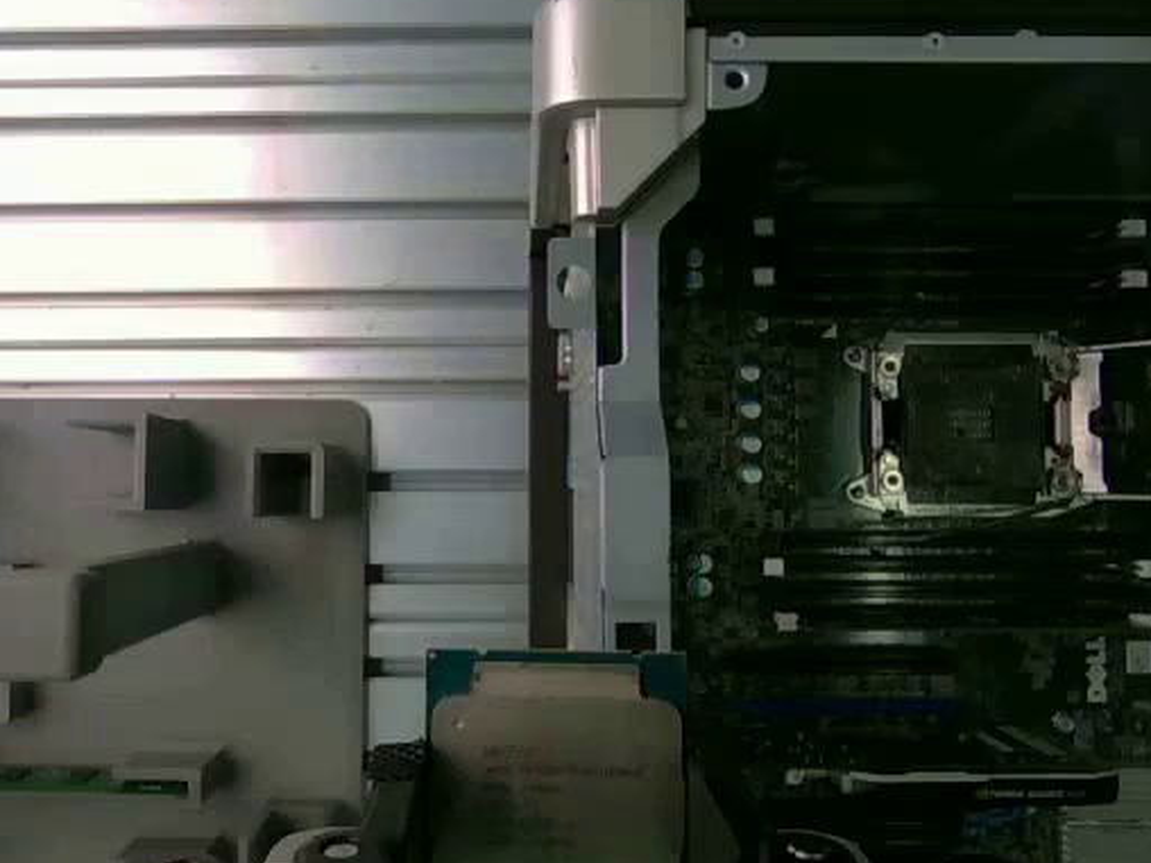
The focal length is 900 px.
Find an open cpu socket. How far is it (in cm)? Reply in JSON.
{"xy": [970, 420], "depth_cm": 37.1}
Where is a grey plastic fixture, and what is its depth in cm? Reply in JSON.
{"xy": [96, 621], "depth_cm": 25.6}
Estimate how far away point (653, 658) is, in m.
0.160
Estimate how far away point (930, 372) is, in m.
0.373
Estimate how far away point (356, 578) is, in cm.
38.5
